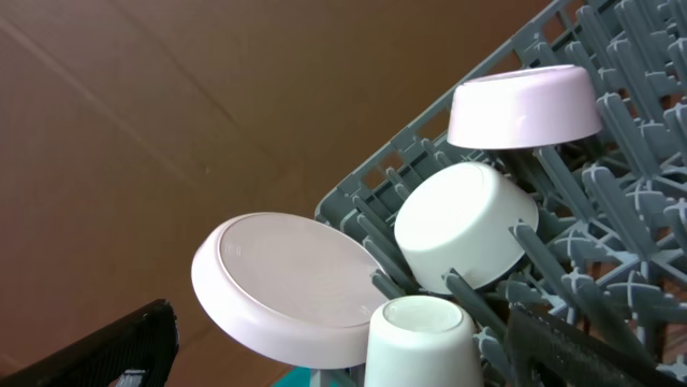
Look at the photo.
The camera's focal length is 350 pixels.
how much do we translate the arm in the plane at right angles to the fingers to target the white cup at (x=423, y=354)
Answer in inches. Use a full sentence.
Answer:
Getting the TCP in line with the white cup at (x=423, y=354) takes 1.6 inches right and 2.8 inches down.
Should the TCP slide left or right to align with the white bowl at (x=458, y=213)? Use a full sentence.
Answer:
To reach the white bowl at (x=458, y=213), the hand has to go right.
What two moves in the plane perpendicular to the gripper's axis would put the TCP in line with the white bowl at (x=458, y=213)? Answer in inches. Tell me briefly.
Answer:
Shift 3.4 inches right and 1.9 inches down.
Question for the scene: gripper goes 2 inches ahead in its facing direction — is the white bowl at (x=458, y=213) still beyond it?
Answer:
Yes
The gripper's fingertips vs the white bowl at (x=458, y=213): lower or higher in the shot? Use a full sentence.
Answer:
The gripper's fingertips are lower in the shot.
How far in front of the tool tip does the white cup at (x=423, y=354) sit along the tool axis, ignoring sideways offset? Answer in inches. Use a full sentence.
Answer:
The remaining forward travel before the fingers are even with the white cup at (x=423, y=354) is 2.0 inches.
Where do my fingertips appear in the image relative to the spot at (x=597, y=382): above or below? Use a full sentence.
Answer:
The fingertips appear above the spot at (x=597, y=382) in the image.
